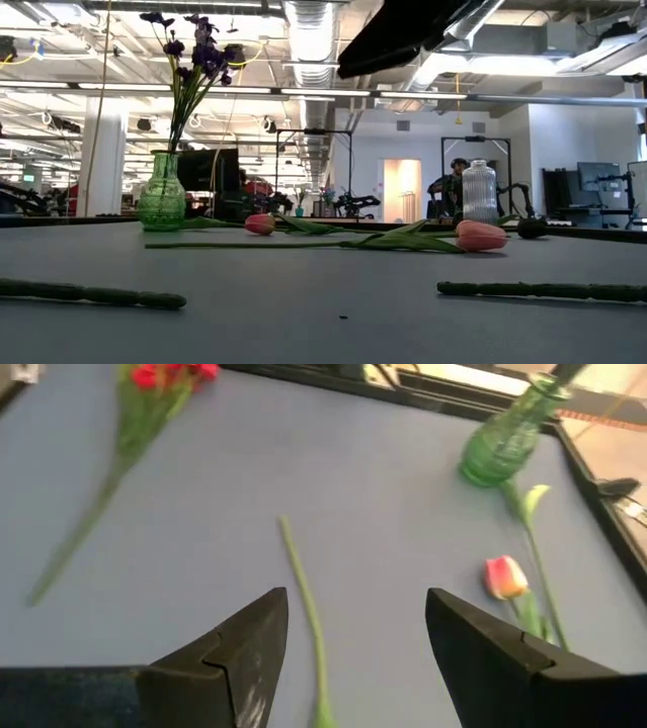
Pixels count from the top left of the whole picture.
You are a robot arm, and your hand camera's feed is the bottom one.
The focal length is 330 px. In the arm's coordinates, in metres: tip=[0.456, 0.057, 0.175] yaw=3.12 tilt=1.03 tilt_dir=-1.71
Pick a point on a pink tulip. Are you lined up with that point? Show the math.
Pink tulip: at (506, 577)
Spot straight below the gripper: (299, 708)
Offset right in the image ≈ 0.197 m
Offset up in the image ≈ 0.123 m
Image right, in the arm's axes = (cos(yaw), sin(yaw)) = (cos(3.12), sin(3.12)) = (-1.000, 0.022)
Image up, in the arm's axes = (-sin(yaw), cos(yaw)) = (-0.022, -1.000)
Move = offset right × image right + offset up × image up = 0.197 × (-1.000, 0.022) + 0.123 × (-0.022, -1.000) = (-0.200, -0.119) m
Goal = tip + move = (0.456, 0.057) + (-0.200, -0.119) = (0.256, -0.062) m
Distance to move = √((-0.200)² + (-0.119)²) = 0.233 m
Lined up (within 0.02 m)? 0.233 ≥ 0.02, so no
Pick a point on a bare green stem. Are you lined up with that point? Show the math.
Bare green stem: at (304, 598)
Spot straight below the gripper: (299, 708)
Offset right in the image ≈ -0.003 m
Offset up in the image ≈ 0.090 m
Image right, in the arm's axes = (cos(yaw), sin(yaw)) = (cos(3.12), sin(3.12)) = (-1.000, 0.022)
Image up, in the arm's axes = (-sin(yaw), cos(yaw)) = (-0.022, -1.000)
Move = offset right × image right + offset up × image up = -0.003 × (-1.000, 0.022) + 0.090 × (-0.022, -1.000) = (0.001, -0.090) m
Goal = tip + move = (0.456, 0.057) + (0.001, -0.090) = (0.457, -0.033) m
Distance to move = √(0.001² + (-0.090)²) = 0.090 m
Lined up (within 0.02 m)? 0.090 ≥ 0.02, so no
